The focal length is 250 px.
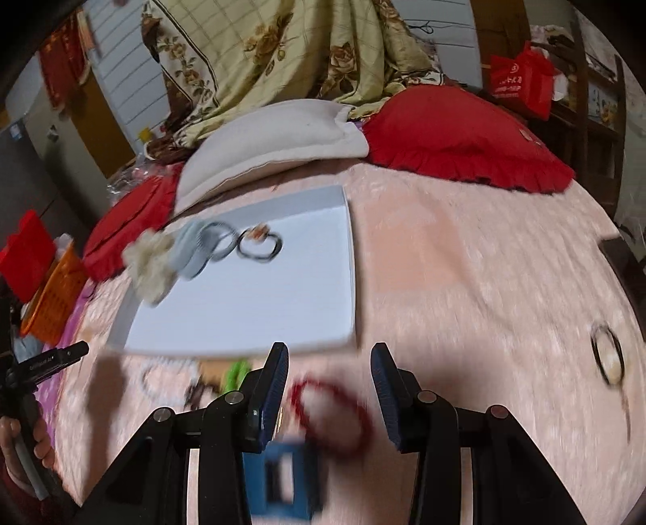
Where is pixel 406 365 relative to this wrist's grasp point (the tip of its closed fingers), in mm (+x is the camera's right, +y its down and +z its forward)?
(61, 24, 48)

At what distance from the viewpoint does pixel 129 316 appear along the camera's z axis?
0.290m

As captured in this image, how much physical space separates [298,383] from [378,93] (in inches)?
38.07

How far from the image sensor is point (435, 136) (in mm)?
304

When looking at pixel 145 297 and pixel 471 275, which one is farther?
pixel 145 297

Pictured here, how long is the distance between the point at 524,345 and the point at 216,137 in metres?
0.587

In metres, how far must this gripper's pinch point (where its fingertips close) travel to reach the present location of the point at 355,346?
0.074

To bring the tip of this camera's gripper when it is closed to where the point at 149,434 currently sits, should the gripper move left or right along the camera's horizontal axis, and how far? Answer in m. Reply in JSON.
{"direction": "left", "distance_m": 0.054}

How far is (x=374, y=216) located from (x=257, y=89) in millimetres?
785

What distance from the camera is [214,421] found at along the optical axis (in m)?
0.062

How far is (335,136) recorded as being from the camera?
33.6cm

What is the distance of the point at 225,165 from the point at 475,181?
405 millimetres

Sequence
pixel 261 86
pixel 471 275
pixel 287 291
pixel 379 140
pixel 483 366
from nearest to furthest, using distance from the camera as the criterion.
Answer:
1. pixel 483 366
2. pixel 471 275
3. pixel 287 291
4. pixel 379 140
5. pixel 261 86

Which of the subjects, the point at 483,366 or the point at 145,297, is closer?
the point at 483,366

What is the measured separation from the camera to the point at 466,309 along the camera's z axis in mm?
188

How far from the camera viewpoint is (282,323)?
0.229 metres

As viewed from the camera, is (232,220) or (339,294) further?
(232,220)

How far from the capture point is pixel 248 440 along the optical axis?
0.060 m

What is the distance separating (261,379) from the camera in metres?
0.087

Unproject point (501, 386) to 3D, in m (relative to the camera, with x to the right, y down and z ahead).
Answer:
(0.134, 0.076, 0.143)

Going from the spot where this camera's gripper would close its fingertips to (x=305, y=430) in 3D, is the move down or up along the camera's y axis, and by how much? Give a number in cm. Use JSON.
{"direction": "down", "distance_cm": 7.2}

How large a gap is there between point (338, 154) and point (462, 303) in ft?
0.914

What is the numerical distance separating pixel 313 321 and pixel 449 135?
0.333m

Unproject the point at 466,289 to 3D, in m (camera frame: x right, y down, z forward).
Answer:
(0.128, 0.002, 0.199)

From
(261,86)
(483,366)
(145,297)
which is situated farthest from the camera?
(261,86)

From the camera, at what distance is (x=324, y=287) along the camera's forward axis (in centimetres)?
24.2

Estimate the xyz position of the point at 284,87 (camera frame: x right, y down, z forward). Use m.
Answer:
(-0.129, -0.625, 0.587)
